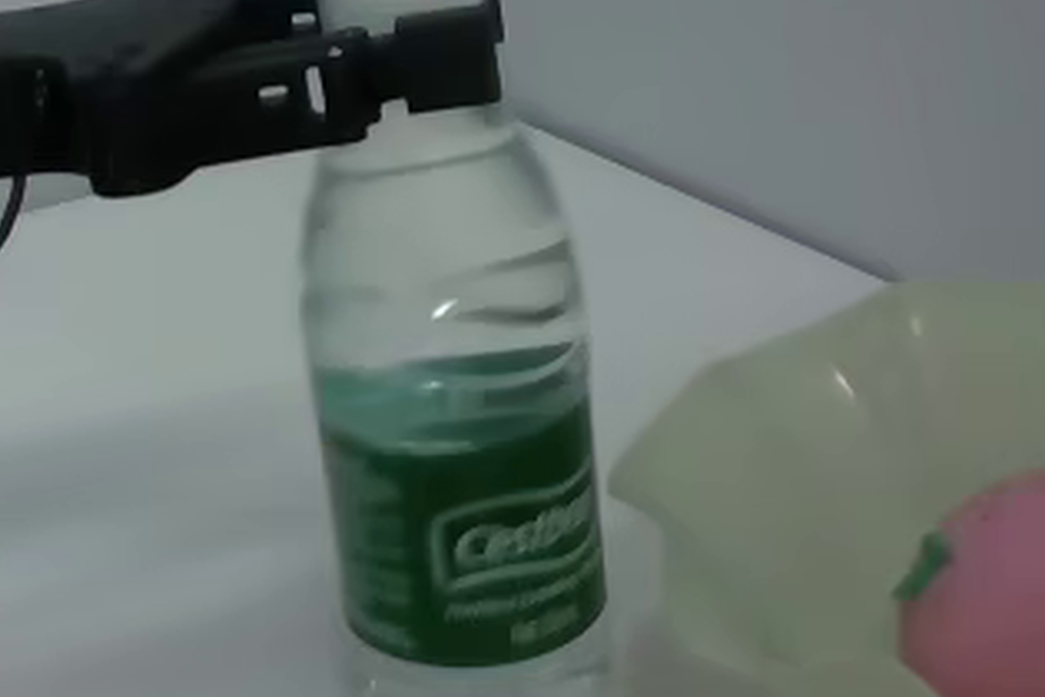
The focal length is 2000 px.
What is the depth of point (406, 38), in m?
0.391
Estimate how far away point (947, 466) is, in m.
0.493
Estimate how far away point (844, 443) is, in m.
0.490
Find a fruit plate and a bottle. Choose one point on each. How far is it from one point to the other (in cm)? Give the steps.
Fruit plate: pixel (797, 472), depth: about 47.9 cm
Bottle: pixel (442, 313), depth: about 40.6 cm
Difference in the image plane: about 9.9 cm
Depth difference = 47.9 - 40.6 = 7.3 cm
Distance = sqrt(difference in the image plane^2 + depth difference^2) = sqrt(9.9^2 + 7.3^2) = 12.3 cm
